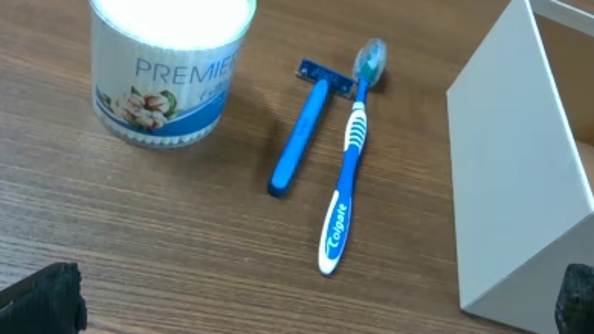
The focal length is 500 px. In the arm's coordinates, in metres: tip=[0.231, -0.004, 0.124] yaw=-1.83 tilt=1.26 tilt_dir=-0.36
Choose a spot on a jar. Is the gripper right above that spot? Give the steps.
Jar: pixel (171, 44)
Where the gripper would land: below the image
Error right in the image ≈ -0.051 m
Error up in the image ≈ 0.135 m
Image right, in the arm's axes = (cos(yaw), sin(yaw)) = (cos(-1.83), sin(-1.83)) = (-0.256, -0.967)
Image up, in the arm's axes = (-sin(yaw), cos(yaw)) = (0.967, -0.256)
Move = error right · image right + error up · image up = -0.051 · (-0.256, -0.967) + 0.135 · (0.967, -0.256) = (0.144, 0.015) m
Goal = tip + move = (0.231, -0.004) + (0.144, 0.015) = (0.375, 0.011) m
Distance to move = √(0.144² + 0.015²) = 0.145 m
Lined up (within 0.02 m)? 0.145 ≥ 0.02, so no
